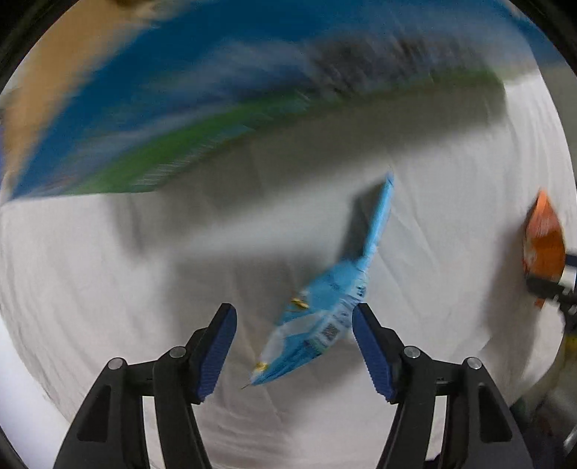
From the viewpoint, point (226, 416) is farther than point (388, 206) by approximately 22 millimetres.
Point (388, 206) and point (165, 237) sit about 145 millimetres from each other.
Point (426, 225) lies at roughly 129 millimetres from the camera.
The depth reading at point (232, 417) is 151 millimetres.
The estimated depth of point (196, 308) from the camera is 138 millimetres.
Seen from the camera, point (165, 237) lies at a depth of 138 millimetres.
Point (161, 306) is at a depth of 140 millimetres.
